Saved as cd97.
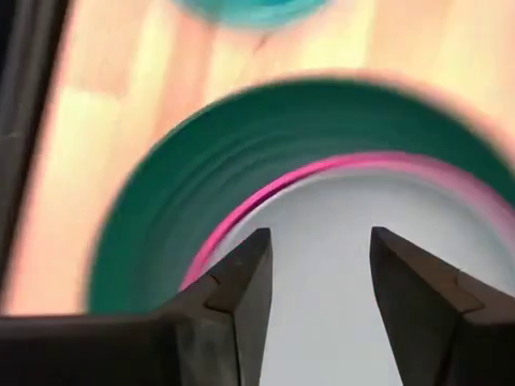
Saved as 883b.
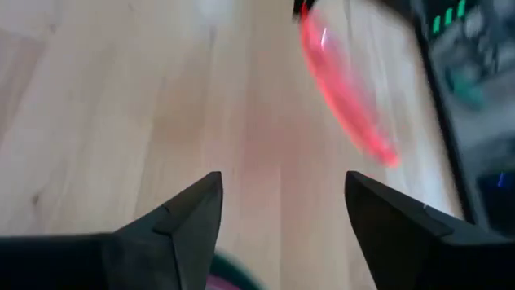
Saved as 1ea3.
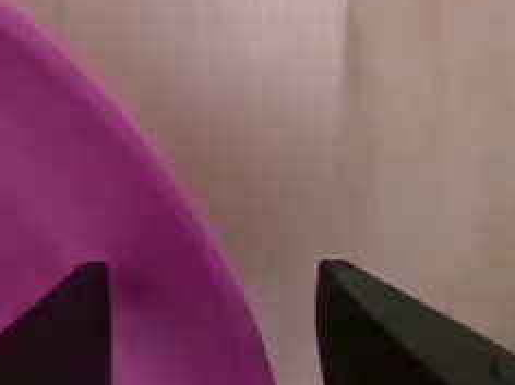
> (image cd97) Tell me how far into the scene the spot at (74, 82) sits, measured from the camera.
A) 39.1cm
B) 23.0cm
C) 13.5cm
B
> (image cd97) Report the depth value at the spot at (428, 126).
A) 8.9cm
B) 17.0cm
B
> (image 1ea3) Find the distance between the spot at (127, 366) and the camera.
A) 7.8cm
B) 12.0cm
B
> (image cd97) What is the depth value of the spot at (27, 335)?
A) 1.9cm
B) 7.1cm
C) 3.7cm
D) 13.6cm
C
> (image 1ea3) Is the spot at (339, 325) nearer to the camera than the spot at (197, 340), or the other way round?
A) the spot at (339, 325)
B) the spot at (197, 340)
A
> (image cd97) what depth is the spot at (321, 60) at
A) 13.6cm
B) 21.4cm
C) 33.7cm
B
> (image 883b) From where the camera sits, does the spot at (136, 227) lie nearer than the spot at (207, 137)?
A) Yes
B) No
A
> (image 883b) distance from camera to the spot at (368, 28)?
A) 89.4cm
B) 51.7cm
B
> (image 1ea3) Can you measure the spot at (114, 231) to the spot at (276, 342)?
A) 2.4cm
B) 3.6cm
B
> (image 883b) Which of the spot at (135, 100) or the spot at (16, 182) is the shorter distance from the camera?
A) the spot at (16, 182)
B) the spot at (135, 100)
A
